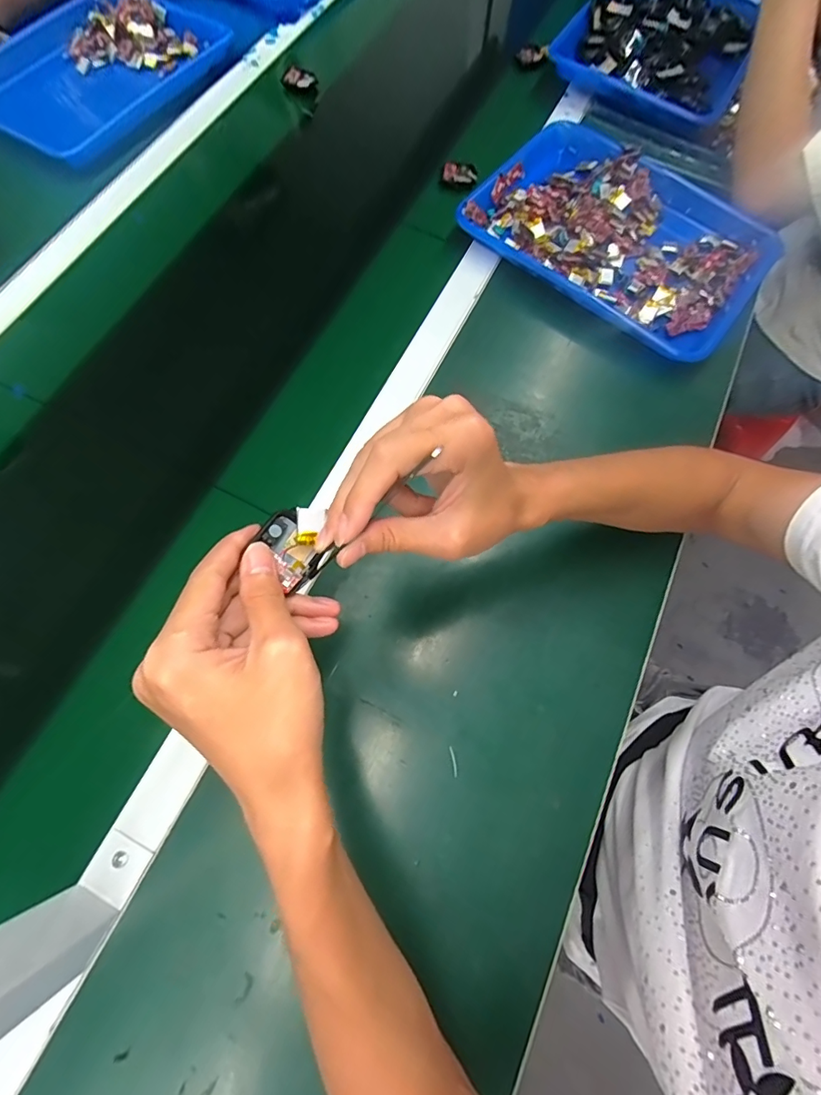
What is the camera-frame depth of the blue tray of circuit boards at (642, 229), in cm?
58.8
